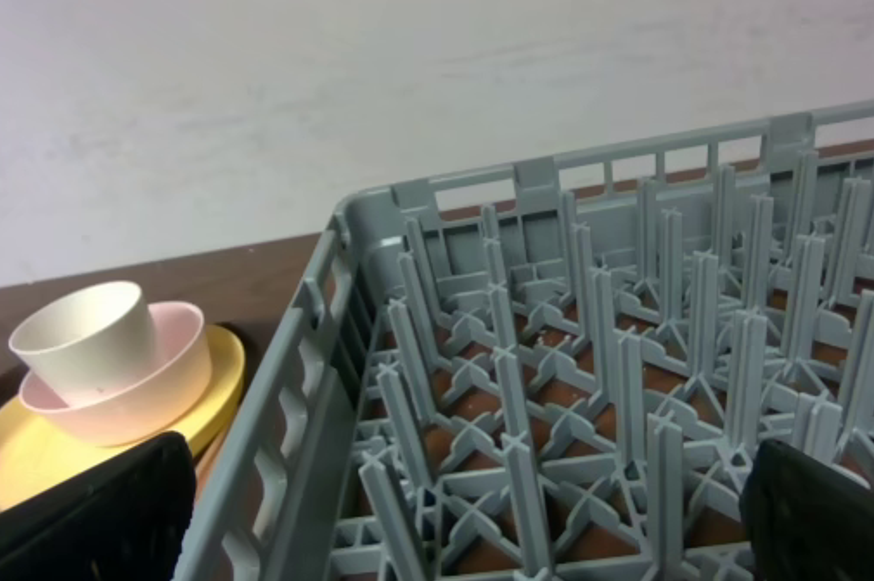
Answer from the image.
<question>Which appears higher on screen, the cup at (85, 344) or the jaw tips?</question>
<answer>The cup at (85, 344) is higher in the camera image.</answer>
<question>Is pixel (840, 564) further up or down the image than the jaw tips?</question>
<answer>In the image, pixel (840, 564) appears further down.</answer>
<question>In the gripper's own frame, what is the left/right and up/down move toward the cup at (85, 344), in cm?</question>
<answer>Move the gripper 21.7 centimeters left and 9.4 centimeters down.</answer>
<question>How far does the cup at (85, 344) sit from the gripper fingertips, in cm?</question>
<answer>Something like 31.0 centimeters.</answer>
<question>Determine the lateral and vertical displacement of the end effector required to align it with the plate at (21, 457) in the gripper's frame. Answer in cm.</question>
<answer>Move 29.6 centimeters left and 18.9 centimeters down.</answer>
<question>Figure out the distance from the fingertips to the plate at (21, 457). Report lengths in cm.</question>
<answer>Something like 41.1 centimeters.</answer>
